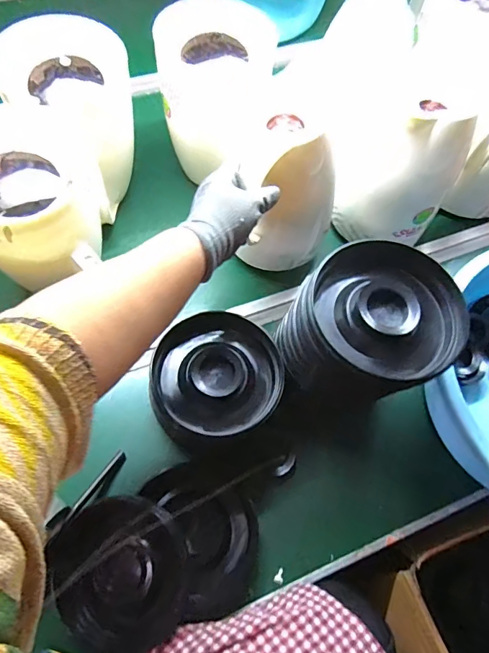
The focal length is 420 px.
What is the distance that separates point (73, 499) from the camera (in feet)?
1.57

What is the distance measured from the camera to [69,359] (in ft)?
0.96

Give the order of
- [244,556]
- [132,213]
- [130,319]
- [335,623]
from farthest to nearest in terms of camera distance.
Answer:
[132,213]
[244,556]
[335,623]
[130,319]

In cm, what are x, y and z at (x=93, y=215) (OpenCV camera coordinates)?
(-19.7, -14.5, 54.9)

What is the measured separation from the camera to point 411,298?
1.382ft

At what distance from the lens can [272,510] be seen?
527 millimetres

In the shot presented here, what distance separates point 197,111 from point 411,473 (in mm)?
602

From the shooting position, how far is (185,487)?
0.51 metres

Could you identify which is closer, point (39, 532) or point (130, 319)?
point (39, 532)

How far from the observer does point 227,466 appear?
0.53 m

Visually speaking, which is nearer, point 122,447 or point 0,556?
point 0,556

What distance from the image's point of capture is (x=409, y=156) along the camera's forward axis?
1.888 feet

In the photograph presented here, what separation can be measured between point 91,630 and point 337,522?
1.010ft

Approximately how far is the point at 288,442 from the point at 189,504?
151mm

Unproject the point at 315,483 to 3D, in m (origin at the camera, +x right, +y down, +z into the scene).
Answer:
(0.093, 0.207, 0.550)

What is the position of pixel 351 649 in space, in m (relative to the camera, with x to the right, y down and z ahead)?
(0.107, 0.326, 0.414)

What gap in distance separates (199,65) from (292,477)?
1.908ft

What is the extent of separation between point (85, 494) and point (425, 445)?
0.45 metres

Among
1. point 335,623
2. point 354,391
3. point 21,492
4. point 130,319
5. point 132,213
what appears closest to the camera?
point 21,492

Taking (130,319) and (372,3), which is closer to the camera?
(130,319)

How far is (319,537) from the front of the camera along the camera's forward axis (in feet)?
1.72

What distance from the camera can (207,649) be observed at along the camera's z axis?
16.16 inches

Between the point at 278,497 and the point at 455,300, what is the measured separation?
314 millimetres
